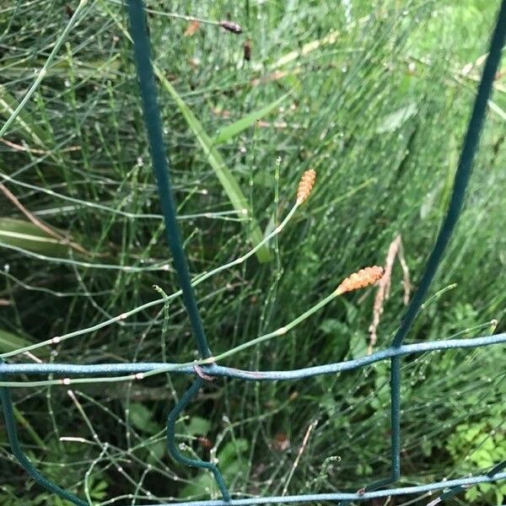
the dried seed spike at column 361, row 279 width, estimated (meters):
0.006
the dried seed spike at column 361, row 279 end-to-end length (meters):
0.018
the grass blade at column 219, row 168/the dried seed spike at column 361, row 279 farther from lens:
grass blade
